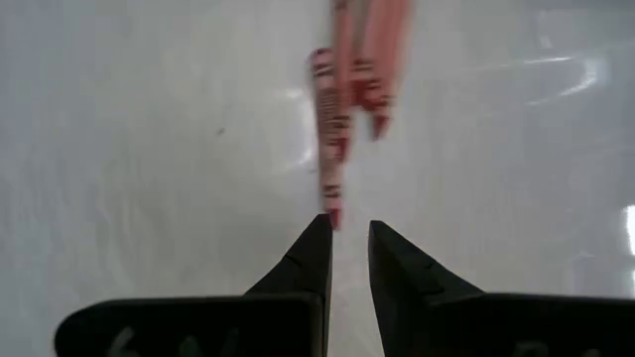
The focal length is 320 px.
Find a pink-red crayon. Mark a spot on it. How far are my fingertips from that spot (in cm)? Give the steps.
Where the fingertips would meet: pixel (352, 234), depth ≈ 10.9 cm
Pink-red crayon: pixel (322, 59), depth ≈ 16.0 cm
Ahead = object depth − fingertip depth = 16.0 − 10.9 = 5.1 cm
Right of the fingertips ≈ -1.0 cm
Down from the fingertips ≈ -7.9 cm
Distance = √(ahead² + right² + down²) = √(5.1² + (-1.0)² + (-7.9)²) = 9.5 cm
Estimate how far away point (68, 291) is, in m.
0.113
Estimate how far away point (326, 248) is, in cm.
8.0
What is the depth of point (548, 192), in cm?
22.3
